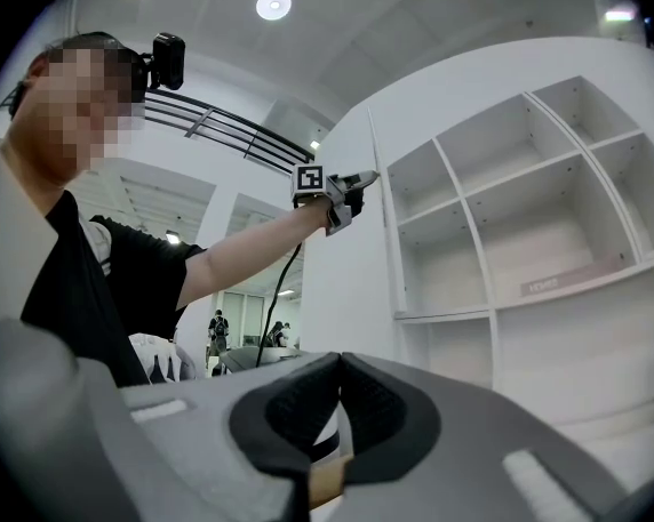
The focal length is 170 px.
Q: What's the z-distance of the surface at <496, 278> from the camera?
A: 43.4 centimetres.
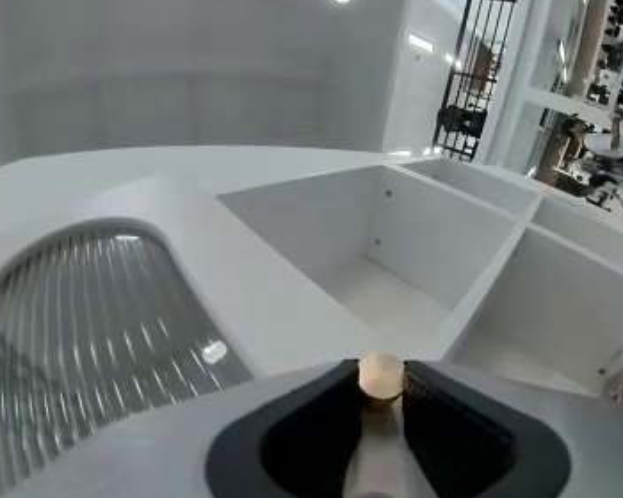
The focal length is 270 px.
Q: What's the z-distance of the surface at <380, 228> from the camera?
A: 60.2 centimetres.
